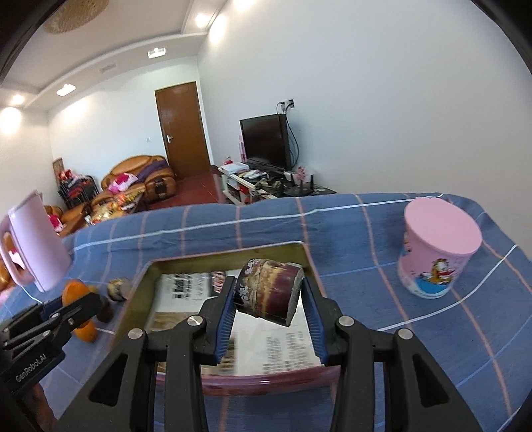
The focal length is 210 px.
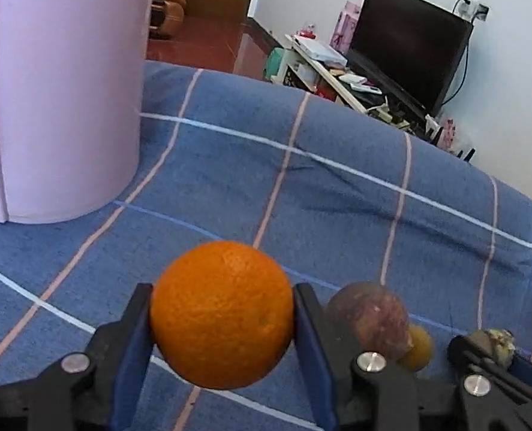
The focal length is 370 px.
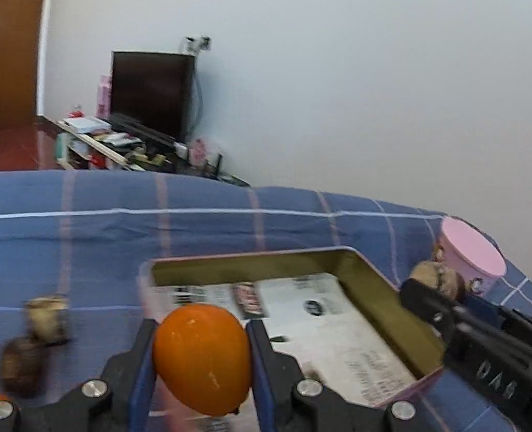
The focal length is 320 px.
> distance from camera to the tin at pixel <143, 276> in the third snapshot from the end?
21cm
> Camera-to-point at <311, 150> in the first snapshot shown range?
137cm
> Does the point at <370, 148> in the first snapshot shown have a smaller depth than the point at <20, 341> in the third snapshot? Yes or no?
no
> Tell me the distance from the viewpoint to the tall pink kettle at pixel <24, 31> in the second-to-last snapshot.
12cm
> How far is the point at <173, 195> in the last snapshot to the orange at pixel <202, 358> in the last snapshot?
22cm
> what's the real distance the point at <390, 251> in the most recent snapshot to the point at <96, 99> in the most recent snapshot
258cm
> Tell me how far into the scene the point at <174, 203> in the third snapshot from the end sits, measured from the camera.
280cm
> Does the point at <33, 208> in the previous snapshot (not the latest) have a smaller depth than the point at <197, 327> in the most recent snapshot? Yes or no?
no
